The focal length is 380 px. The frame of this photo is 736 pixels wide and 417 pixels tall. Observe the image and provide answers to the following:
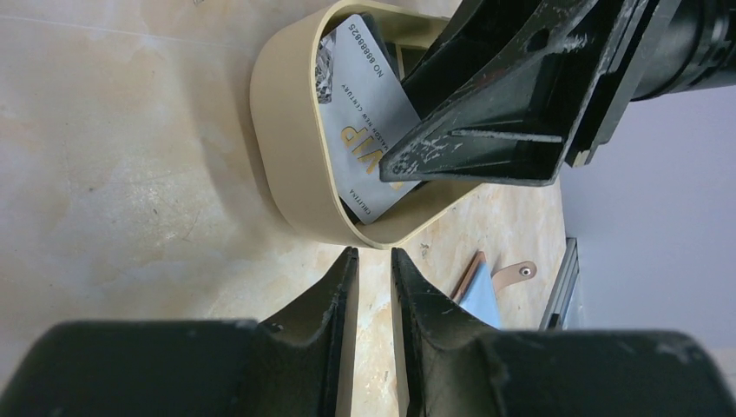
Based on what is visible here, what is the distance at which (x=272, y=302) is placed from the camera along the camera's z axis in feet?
0.538

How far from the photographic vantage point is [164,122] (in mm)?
128

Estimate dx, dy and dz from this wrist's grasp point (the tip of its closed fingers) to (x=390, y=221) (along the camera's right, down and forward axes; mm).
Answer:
(8, -13, 42)

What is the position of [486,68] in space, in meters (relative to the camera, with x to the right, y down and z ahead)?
(0.044, -0.055, 0.147)

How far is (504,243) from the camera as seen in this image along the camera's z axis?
1.335ft

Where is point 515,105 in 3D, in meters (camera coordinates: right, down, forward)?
(0.060, -0.043, 0.157)

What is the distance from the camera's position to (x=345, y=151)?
0.170 meters

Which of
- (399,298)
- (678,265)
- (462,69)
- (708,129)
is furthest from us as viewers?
(678,265)

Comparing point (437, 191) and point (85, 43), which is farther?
point (437, 191)

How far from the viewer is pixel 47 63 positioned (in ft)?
0.338

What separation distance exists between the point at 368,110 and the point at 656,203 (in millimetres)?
676

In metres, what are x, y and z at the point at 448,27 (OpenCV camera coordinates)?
(0.035, -0.086, 0.177)

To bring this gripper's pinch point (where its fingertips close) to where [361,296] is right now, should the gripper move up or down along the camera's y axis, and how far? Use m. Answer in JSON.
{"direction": "down", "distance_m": 0.030}

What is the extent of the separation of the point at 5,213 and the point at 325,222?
0.091 meters

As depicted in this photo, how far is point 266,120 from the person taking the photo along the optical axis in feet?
0.459

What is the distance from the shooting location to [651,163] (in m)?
0.612

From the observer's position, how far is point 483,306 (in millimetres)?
327

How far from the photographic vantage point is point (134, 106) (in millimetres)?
120

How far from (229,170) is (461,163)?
0.099 meters

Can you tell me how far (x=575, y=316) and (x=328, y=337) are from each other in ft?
2.597

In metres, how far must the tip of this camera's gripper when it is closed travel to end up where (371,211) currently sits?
0.041

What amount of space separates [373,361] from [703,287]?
0.723 m

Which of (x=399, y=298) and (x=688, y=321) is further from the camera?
(x=688, y=321)

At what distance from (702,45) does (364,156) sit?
0.152 m

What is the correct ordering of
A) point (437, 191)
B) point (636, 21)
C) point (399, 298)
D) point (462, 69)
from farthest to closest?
point (437, 191)
point (462, 69)
point (636, 21)
point (399, 298)

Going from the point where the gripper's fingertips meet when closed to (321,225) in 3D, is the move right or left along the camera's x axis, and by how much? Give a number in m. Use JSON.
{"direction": "left", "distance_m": 0.020}

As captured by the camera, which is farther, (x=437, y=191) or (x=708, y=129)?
(x=708, y=129)
